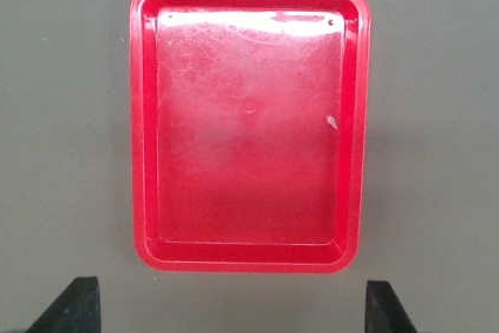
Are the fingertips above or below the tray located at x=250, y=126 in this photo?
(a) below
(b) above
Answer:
a
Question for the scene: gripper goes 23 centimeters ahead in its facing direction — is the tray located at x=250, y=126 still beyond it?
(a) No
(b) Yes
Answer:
b
